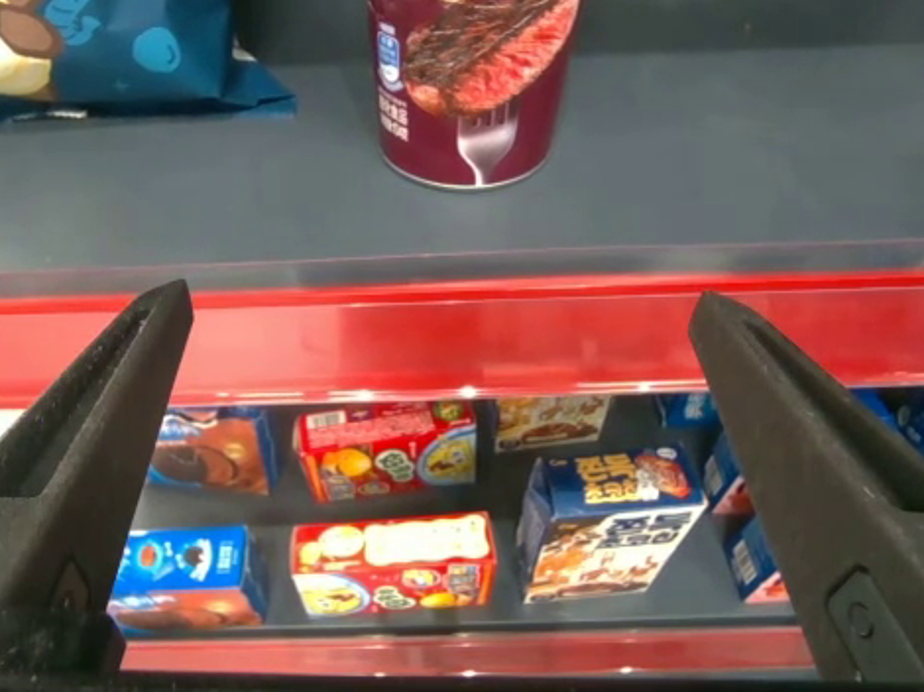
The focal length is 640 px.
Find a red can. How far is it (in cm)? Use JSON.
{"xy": [470, 40], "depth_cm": 18.6}
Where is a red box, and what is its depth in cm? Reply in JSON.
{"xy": [413, 563], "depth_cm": 45.0}
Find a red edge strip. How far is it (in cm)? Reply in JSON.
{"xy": [543, 335], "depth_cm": 20.6}
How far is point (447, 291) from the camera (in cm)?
19.8
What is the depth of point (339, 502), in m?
0.556
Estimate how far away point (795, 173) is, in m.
0.225
